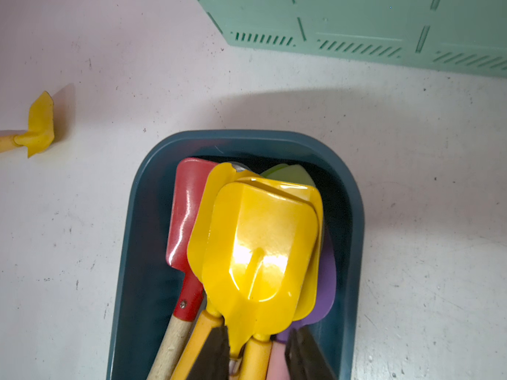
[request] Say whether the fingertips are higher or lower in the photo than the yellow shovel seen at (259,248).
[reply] lower
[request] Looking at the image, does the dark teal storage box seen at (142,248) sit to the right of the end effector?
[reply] no
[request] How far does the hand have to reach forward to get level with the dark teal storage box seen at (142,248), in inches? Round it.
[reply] 4 in
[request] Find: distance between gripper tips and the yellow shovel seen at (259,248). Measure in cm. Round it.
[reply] 7 cm
